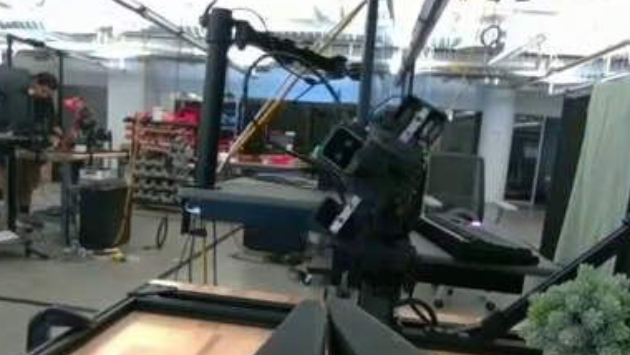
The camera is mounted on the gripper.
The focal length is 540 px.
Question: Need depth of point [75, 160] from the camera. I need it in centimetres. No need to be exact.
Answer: The depth is 418 cm.

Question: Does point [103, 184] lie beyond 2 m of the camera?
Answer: Yes.

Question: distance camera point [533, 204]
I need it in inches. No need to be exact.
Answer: 158 in from the camera.

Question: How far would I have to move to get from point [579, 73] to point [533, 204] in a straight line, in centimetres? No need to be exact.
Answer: ~114 cm

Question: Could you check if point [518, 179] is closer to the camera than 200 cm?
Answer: No.

